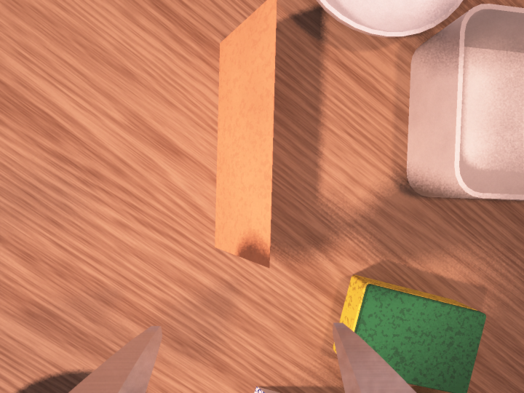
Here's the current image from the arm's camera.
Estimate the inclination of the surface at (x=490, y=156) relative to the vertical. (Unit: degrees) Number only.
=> 90
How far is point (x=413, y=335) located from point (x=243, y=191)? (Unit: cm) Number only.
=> 15.6
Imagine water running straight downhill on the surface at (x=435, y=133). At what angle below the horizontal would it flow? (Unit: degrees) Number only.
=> 90
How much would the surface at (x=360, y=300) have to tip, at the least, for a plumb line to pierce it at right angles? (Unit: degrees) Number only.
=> 90
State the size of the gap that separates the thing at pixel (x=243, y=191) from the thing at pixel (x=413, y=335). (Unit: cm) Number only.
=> 7.9
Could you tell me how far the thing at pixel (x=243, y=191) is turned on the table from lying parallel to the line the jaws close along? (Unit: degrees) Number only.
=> 87
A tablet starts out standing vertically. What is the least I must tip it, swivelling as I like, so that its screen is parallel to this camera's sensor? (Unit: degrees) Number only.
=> 82
